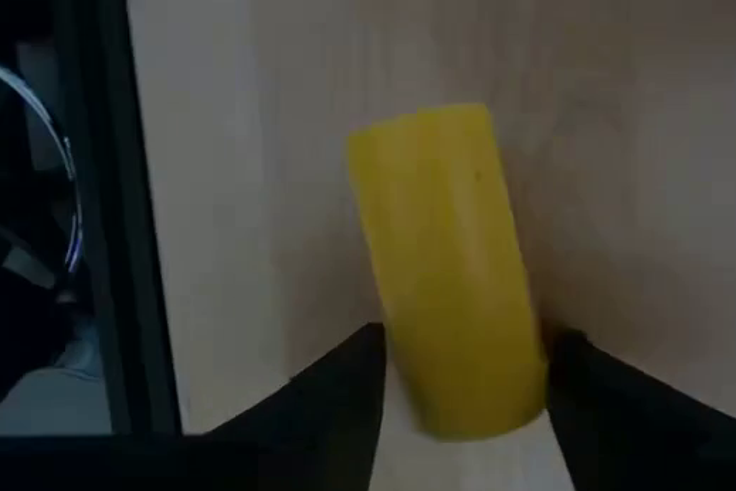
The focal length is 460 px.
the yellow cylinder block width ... 2.9 cm.
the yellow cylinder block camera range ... 8.6 cm.
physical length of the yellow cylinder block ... 6.4 cm.
